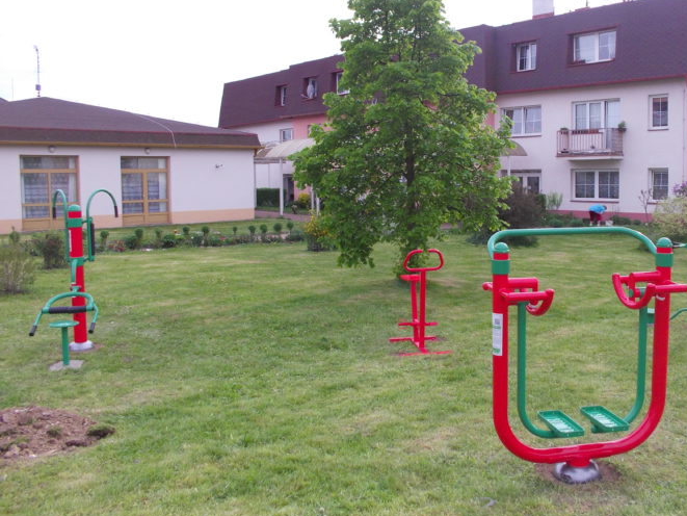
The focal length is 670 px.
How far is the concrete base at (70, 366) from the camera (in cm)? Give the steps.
Edges: (49, 366), (83, 364)
Real span ≈ 33.9 cm
Span in the image = √((83 − 49)² + (366 − 364)²) = 34 px
Depth = focal length × real span ÷ span in the image = 670 × 33.9 ÷ 34 = 668.0 cm
